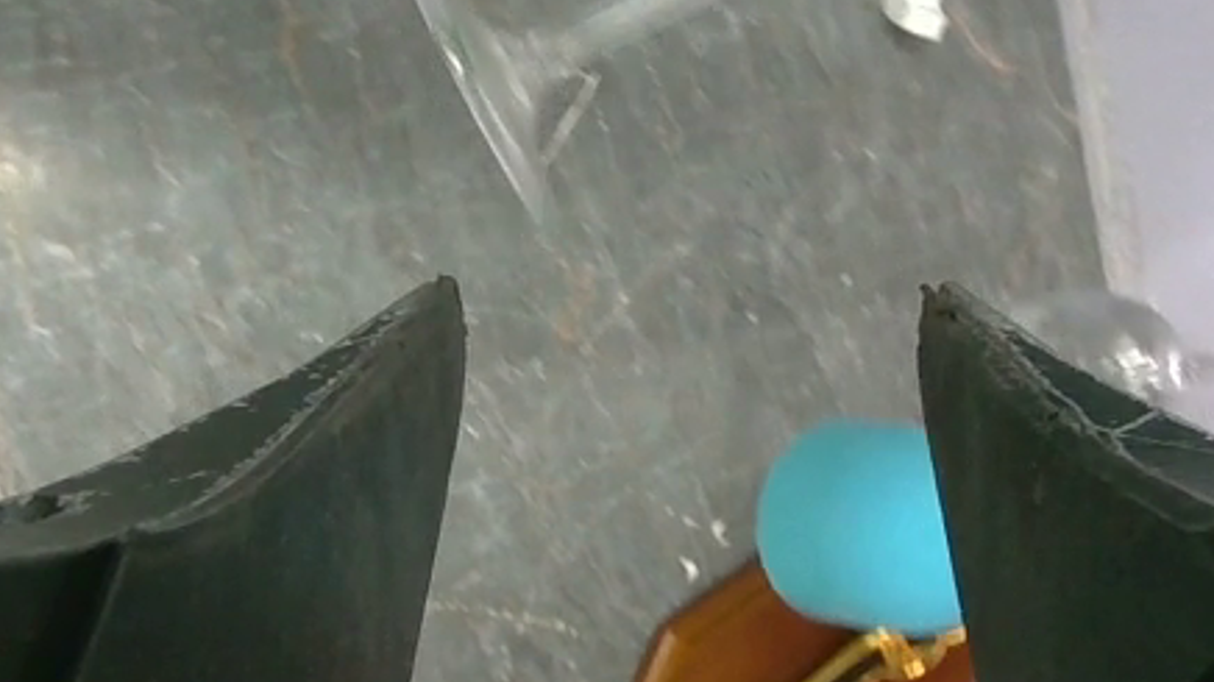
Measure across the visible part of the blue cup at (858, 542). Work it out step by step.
True span ≈ 7.7 cm
Endpoints: (858, 421), (858, 627)
Span in the image = 627 − 421 = 206 px
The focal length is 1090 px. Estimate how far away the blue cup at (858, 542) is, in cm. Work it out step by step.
Depth = focal length × true span ÷ span in the image = 1090 × 7.7 ÷ 206 = 40.7 cm
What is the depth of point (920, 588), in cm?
38.3
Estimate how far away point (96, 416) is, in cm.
42.3
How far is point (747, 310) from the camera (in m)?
0.586
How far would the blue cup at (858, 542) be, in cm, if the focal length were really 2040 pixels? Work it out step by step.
Depth = focal length × true span ÷ span in the image = 2040 × 7.7 ÷ 206 = 76.3 cm
